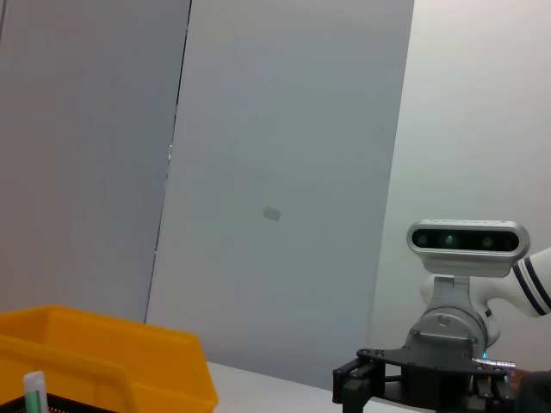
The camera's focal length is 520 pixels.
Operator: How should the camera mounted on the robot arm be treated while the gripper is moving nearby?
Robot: Avoid bumping it or touching its lenses
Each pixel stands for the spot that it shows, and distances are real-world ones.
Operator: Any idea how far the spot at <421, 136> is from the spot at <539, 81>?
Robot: 18.8 inches.
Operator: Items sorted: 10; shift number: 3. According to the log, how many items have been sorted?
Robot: 10 items
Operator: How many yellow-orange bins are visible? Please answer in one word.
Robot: One
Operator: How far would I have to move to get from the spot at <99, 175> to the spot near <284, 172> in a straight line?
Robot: 12.9 inches.
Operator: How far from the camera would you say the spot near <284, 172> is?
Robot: 36.9 inches.
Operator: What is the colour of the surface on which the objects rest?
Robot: White
